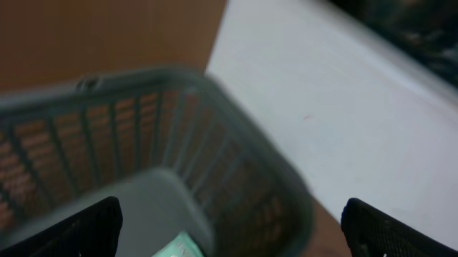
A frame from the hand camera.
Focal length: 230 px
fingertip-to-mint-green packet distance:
37 cm
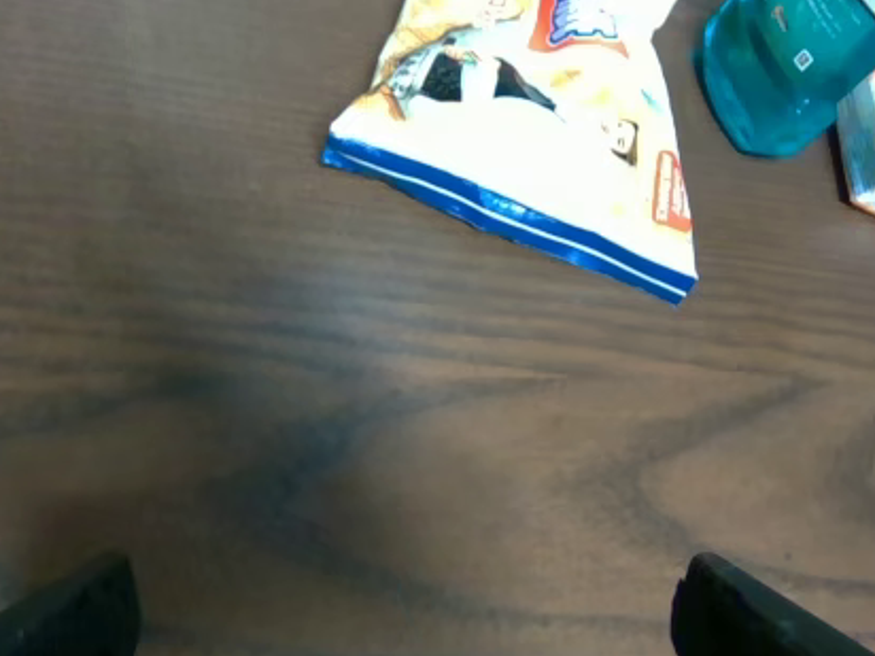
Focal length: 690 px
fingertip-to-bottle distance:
27 cm
